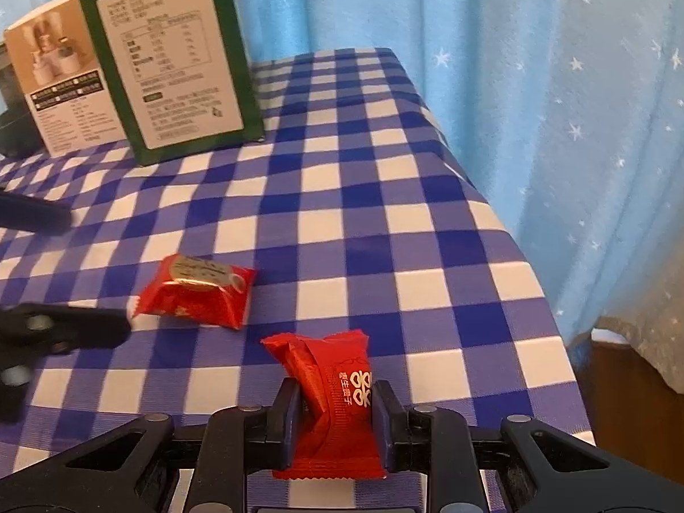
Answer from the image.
The red-wrapped candy at [204, 290] is approximately 34 millimetres in width.
The distance separating the plain red snack packet at [331, 368] and the red-wrapped candy at [204, 290] is roughly 106 millimetres.
Measured from the camera, the green box at [157, 1] is 256 millimetres away.
In the depth comparison of the plain red snack packet at [331, 368] and the red-wrapped candy at [204, 290], the closer one is the plain red snack packet.
